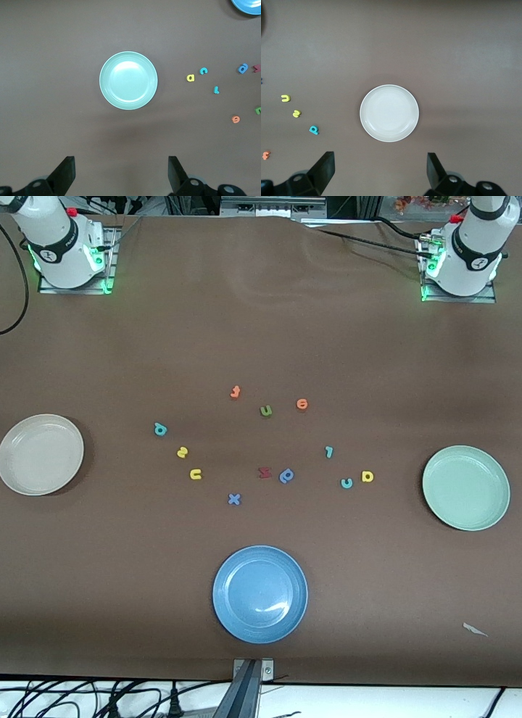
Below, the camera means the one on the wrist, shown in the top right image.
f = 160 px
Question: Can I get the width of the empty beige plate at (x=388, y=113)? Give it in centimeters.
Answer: 19.9 cm

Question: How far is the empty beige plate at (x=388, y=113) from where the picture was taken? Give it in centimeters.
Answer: 54.9 cm

